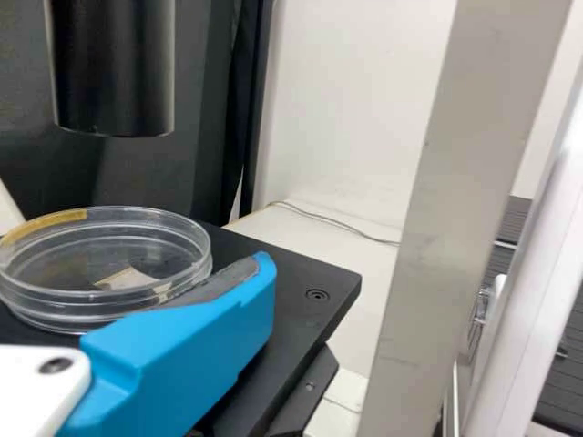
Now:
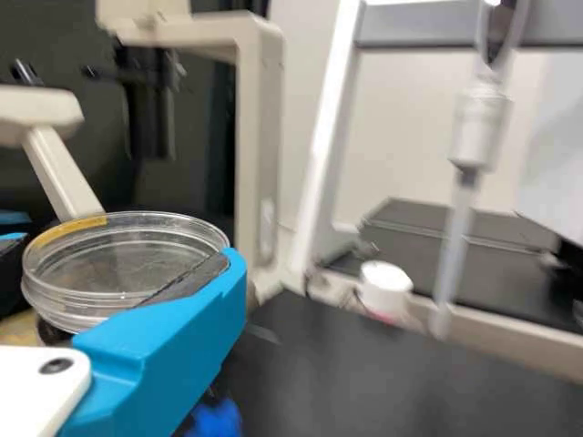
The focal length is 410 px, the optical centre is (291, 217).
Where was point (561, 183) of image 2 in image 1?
out of view
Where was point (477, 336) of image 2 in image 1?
out of view
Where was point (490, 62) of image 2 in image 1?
out of view
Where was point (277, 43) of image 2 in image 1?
out of view
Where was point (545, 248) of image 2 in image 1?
out of view
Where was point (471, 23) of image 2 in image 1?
out of view
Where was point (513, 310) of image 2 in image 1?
out of view
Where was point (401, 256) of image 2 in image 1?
out of view
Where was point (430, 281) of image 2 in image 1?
out of view
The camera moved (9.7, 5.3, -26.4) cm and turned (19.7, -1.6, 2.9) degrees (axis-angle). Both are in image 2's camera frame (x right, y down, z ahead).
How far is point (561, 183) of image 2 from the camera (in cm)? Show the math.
Same point in image 1: out of view, so can't triangulate
Estimated depth: about 48.0 cm
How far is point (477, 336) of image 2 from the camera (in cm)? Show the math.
Same point in image 1: out of view, so can't triangulate
Estimated depth: about 37.7 cm
